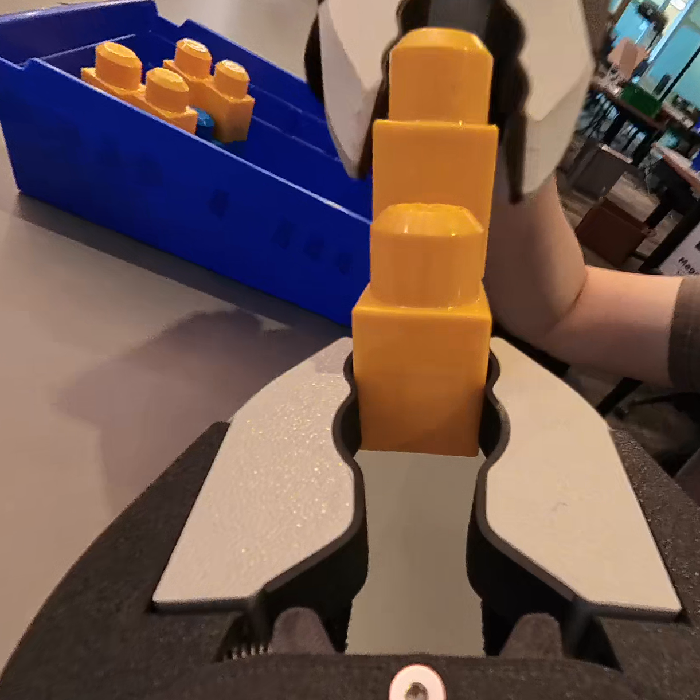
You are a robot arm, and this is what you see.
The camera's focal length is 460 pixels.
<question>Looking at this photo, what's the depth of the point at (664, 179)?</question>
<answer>About 291.1 centimetres.</answer>
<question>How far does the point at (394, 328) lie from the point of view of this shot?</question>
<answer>About 10.4 centimetres.</answer>
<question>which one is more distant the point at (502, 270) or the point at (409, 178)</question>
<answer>The point at (502, 270).</answer>
